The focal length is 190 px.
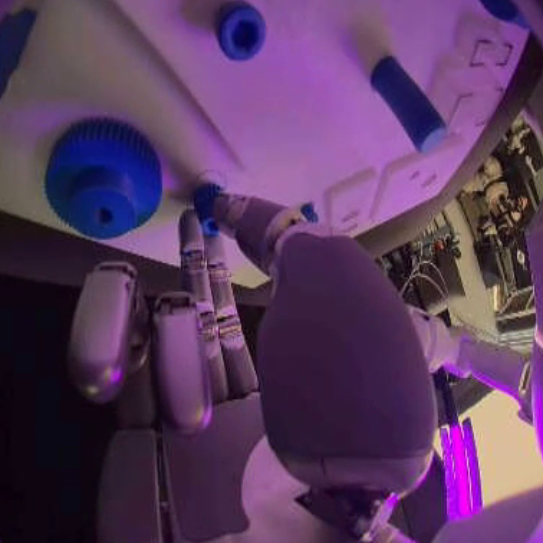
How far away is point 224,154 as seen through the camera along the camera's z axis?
103 mm

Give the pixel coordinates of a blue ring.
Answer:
(242, 29)

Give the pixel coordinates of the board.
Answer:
(351, 26)

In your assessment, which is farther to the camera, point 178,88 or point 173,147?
point 173,147

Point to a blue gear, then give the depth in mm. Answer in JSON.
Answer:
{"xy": [104, 177], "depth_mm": 60}

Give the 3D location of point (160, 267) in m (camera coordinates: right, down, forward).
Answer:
(-0.121, -0.004, 0.189)

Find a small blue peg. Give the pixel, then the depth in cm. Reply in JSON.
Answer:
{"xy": [207, 198], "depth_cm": 11.2}

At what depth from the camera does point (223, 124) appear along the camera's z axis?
0.264ft

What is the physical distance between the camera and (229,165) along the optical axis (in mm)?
111

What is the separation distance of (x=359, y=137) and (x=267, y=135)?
69mm

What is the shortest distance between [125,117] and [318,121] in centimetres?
9.7

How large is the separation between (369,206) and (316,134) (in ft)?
0.484

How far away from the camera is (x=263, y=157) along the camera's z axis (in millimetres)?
109

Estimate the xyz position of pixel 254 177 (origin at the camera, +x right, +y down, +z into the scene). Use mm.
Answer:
(-11, -52, 126)

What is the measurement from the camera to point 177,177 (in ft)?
0.334

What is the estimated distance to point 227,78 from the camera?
0.202ft

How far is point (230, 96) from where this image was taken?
0.069m

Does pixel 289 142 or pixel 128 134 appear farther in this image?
pixel 289 142

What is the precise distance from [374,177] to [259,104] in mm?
137

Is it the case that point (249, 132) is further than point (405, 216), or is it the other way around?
point (405, 216)

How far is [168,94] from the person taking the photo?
0.203ft
